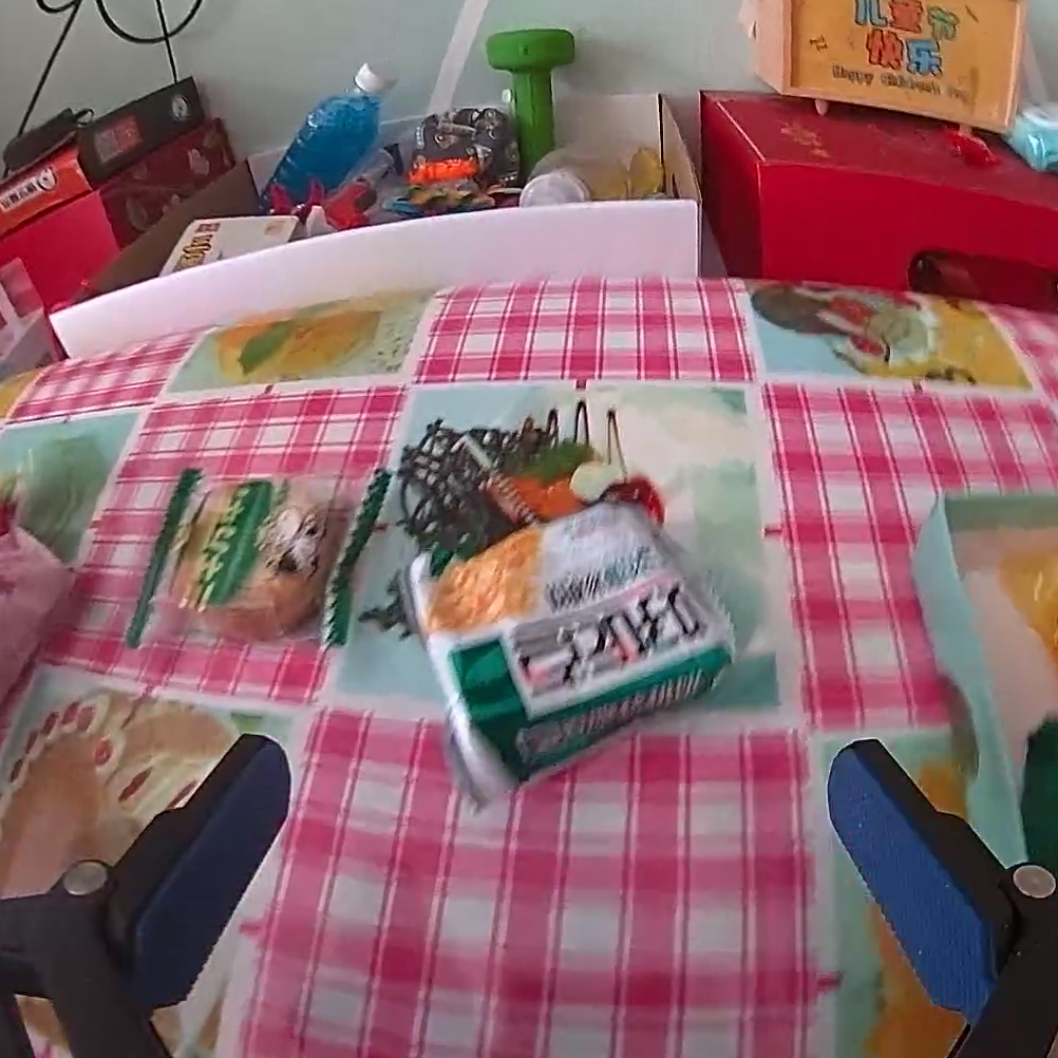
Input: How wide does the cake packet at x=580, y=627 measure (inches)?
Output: roughly 2.4 in
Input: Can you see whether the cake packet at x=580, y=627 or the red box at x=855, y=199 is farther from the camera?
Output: the red box
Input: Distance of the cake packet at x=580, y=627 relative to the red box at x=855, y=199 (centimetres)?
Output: roughly 30.0 cm
